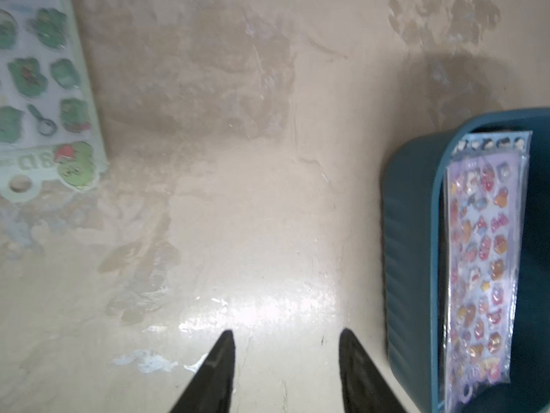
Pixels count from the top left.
How would the gripper need to translate, in its own coordinates, for its tips to touch the green sticker sheet at (x=13, y=84)?
0.151 m to the left, 0.075 m up, 0.089 m forward
Q: lateral offset of the box at (x=411, y=250) from the end effector's fingertips.
0.091 m to the right
If the hand keeps moving straight where it points, how far until the fingertips are level with the box at (x=411, y=250)?
0.090 m
